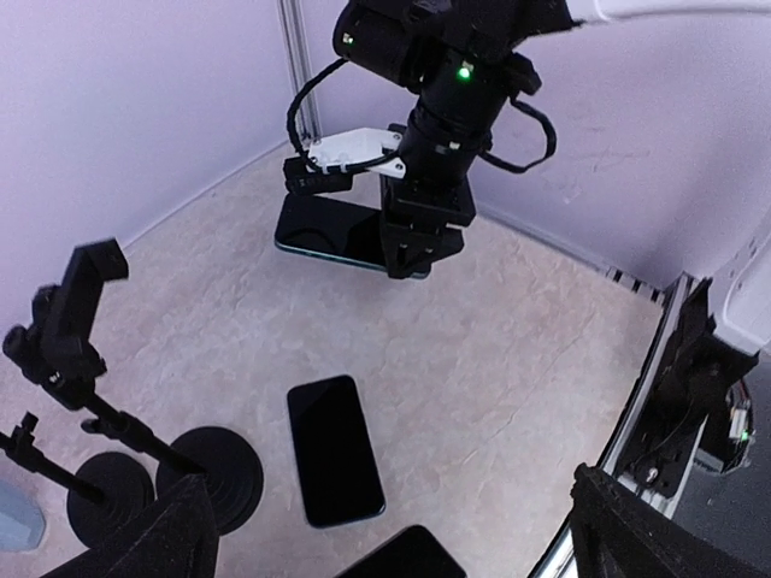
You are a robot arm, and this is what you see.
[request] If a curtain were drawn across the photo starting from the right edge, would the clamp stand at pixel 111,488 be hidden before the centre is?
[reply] No
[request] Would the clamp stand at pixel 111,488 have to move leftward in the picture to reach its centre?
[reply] No
